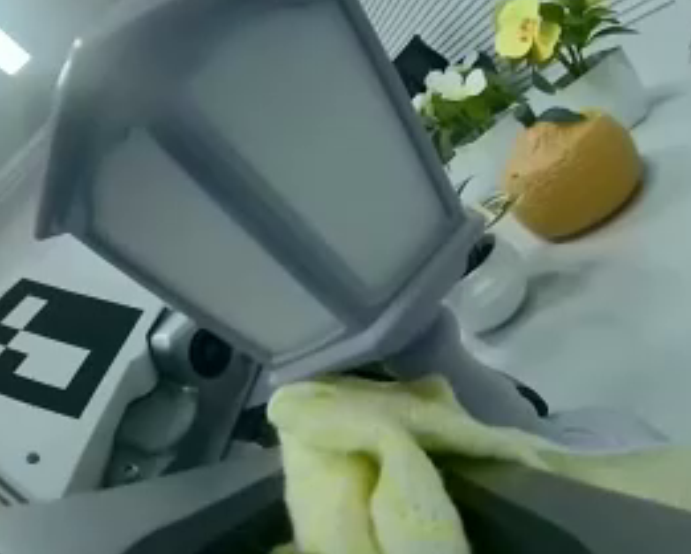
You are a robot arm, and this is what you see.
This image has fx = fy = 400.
In camera coordinates, pixel (x=11, y=131) has a depth of 2733mm.
Of pixel (x=390, y=35) and pixel (x=448, y=205), the camera is farther from pixel (x=390, y=35).
The photo places pixel (x=459, y=436) at a depth of 88mm.
Measured in 3D, the distance from pixel (x=448, y=205) to pixel (x=3, y=178) is 4243mm.
Of pixel (x=567, y=160) and pixel (x=366, y=298), the lower depth value goes to pixel (x=366, y=298).
Pixel (x=3, y=178) is at a depth of 2889mm.
